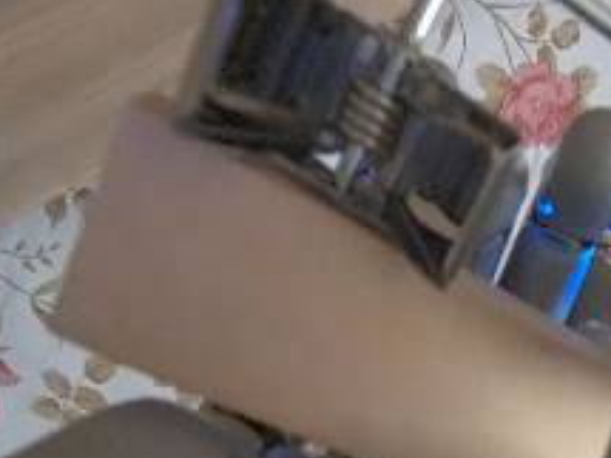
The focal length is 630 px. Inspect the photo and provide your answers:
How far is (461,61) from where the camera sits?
460 millimetres

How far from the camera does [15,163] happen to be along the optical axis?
0.398m

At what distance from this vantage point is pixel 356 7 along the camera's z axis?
1.311 feet

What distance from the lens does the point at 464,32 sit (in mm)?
460

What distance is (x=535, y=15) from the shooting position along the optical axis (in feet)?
1.475

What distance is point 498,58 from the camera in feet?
1.496

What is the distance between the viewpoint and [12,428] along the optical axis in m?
0.528

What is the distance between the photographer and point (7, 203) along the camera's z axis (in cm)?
45.3
